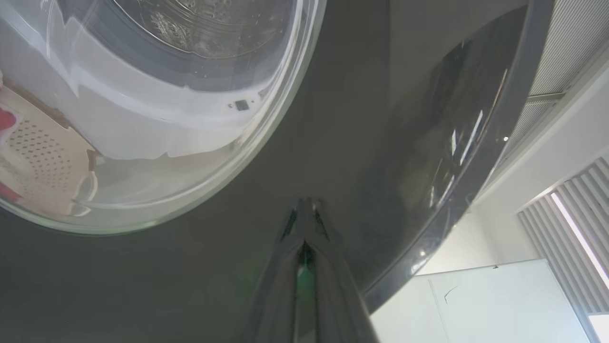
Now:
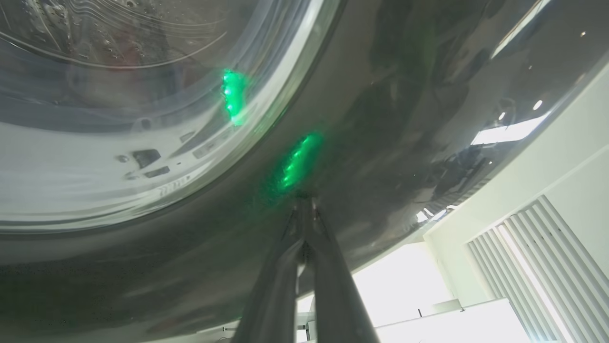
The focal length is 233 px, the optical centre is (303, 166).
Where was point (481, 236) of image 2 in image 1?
[532, 205]
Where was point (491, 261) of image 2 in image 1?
[542, 230]
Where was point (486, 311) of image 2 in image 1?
[521, 269]
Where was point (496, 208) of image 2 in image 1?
[548, 175]
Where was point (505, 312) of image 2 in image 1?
[543, 274]
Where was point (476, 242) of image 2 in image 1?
[526, 212]
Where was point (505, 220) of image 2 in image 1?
[558, 187]
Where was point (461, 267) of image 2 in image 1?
[510, 238]
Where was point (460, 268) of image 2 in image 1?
[509, 238]
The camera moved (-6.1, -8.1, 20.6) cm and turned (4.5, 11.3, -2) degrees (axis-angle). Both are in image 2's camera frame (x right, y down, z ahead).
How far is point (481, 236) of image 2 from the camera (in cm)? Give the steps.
In image 1: (532, 205)
Lens distortion: too large to triangulate
Depth by eye ≈ 228.8 cm
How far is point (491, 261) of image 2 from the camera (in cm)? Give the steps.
In image 1: (542, 230)
Lens distortion: too large to triangulate
Depth by eye ≈ 217.3 cm
